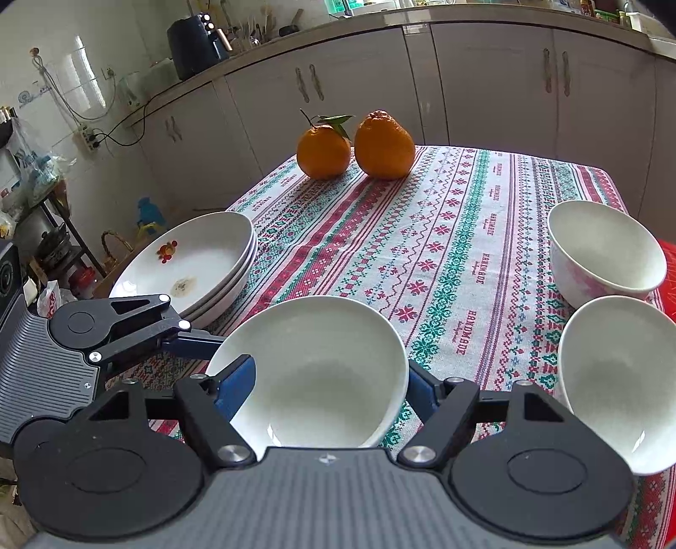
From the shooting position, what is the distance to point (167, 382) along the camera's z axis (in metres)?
0.242

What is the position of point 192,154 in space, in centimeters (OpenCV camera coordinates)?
(-70.3, -70.9, 143.3)

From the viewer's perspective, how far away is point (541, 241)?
0.820 ft

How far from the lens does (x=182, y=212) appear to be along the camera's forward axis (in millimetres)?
1758

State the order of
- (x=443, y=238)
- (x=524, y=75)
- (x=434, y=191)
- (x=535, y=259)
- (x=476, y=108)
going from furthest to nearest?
1. (x=476, y=108)
2. (x=524, y=75)
3. (x=434, y=191)
4. (x=443, y=238)
5. (x=535, y=259)

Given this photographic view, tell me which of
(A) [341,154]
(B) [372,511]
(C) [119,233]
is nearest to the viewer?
(B) [372,511]

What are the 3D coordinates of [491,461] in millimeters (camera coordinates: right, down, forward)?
(33, 34, 50)

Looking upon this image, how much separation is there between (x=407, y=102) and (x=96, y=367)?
1.060 meters

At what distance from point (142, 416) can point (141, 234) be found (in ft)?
4.532

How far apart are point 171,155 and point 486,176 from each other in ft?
5.516

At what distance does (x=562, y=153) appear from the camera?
72.7 centimetres

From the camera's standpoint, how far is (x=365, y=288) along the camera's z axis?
0.872 feet

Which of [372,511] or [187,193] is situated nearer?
[372,511]

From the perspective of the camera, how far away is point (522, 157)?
0.373 meters

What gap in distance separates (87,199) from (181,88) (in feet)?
2.617

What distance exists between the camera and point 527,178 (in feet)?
1.096

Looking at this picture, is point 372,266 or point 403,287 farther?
point 372,266

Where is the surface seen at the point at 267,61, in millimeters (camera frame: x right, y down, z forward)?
(-221, -845, 926)

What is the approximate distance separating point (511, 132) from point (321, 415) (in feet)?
3.357

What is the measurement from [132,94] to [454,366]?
6.517 feet

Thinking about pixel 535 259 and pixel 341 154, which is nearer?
pixel 535 259

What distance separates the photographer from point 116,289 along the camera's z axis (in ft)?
0.989

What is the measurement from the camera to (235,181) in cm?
146.8
